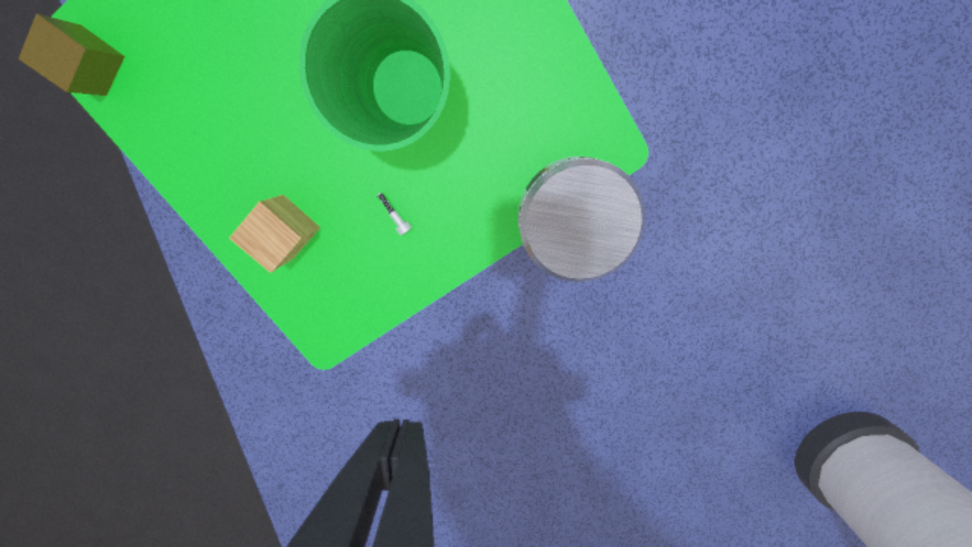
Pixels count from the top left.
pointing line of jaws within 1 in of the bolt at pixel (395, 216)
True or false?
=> false
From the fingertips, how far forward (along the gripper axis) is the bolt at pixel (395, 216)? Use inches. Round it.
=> 9
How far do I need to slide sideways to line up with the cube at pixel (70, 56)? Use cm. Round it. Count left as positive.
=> 24
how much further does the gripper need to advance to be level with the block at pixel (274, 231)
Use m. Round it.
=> 0.20
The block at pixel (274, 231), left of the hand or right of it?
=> left
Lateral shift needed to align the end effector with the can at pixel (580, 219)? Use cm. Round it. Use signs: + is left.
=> -8
